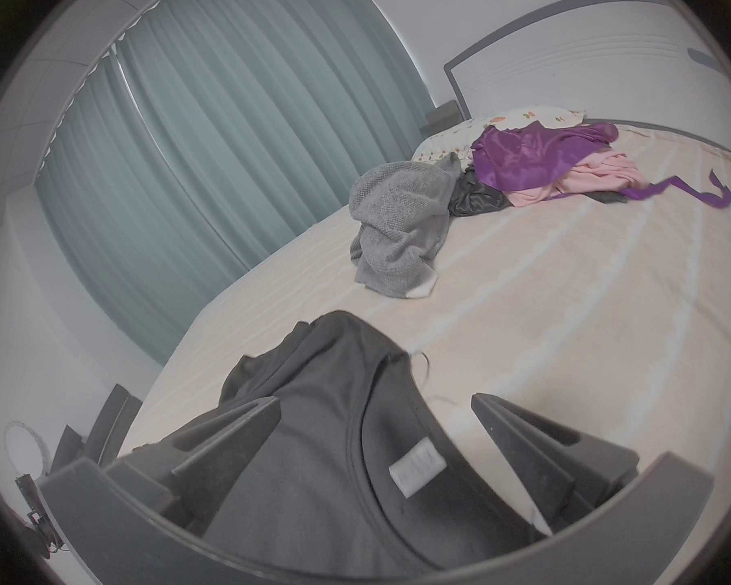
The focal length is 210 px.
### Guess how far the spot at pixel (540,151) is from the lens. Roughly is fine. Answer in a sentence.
The depth of the spot at pixel (540,151) is 0.20 m.

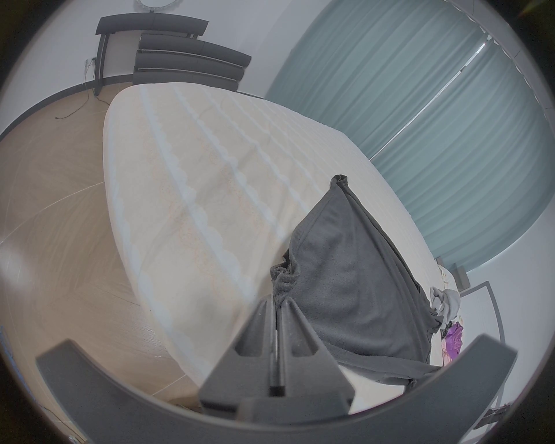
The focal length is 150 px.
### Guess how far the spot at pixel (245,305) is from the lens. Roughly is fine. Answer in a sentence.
The depth of the spot at pixel (245,305) is 0.12 m.

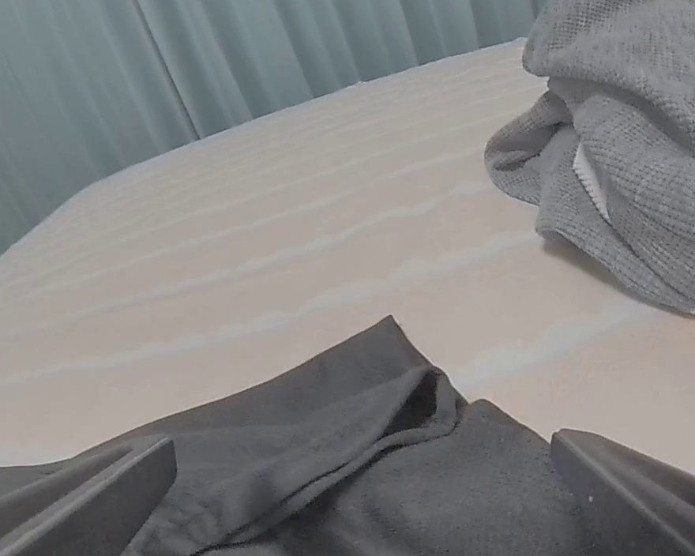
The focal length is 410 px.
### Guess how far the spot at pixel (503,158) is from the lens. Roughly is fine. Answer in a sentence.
The depth of the spot at pixel (503,158) is 0.28 m.

